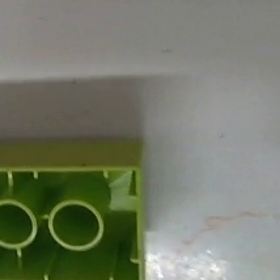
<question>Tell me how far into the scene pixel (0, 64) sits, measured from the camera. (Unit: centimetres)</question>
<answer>Along the camera's viewing axis, pixel (0, 64) is 13.1 cm out.</answer>
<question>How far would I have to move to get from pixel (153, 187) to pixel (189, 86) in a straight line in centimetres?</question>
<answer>Between pixel (153, 187) and pixel (189, 86), the distance is 2.9 cm.</answer>
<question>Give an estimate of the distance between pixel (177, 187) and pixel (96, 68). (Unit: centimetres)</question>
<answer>Going straight from pixel (177, 187) to pixel (96, 68) covers 3.8 cm.</answer>
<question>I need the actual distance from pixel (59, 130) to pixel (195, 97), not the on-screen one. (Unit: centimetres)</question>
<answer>The actual distance between pixel (59, 130) and pixel (195, 97) is close to 3.6 cm.</answer>
